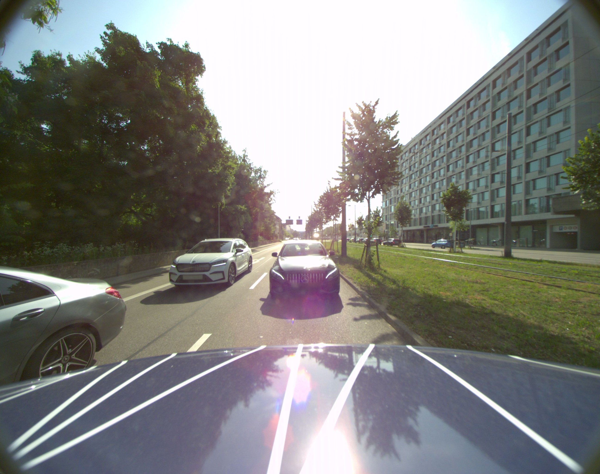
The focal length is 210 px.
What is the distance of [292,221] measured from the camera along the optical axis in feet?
212

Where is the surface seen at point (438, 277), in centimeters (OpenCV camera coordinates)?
(520, 146, 800)

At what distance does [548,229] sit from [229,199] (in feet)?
150

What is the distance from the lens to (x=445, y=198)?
19782 mm

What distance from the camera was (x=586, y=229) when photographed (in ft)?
87.0

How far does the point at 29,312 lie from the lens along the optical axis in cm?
209

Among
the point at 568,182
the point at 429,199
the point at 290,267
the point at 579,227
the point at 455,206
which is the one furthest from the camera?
the point at 429,199

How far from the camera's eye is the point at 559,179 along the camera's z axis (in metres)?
10.7

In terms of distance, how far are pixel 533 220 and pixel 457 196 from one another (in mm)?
24741

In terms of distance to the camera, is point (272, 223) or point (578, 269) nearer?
point (578, 269)

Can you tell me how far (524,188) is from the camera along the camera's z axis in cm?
3263

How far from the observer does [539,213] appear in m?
30.6

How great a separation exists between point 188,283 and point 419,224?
67.2 m

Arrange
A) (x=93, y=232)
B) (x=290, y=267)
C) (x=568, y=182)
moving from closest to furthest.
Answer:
(x=290, y=267), (x=93, y=232), (x=568, y=182)

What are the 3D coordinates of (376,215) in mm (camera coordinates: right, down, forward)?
(14015, -4414, 39054)

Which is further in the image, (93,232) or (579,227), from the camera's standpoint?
(579,227)

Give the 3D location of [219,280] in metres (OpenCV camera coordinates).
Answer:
(-2.47, 1.23, 6.35)

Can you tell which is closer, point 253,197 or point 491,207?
point 253,197

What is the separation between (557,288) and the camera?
618cm

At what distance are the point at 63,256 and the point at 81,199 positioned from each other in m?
3.02

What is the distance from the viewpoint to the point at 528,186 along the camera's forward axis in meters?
32.4

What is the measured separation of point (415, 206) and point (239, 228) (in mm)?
57886

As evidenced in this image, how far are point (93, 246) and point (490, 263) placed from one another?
65.7 feet
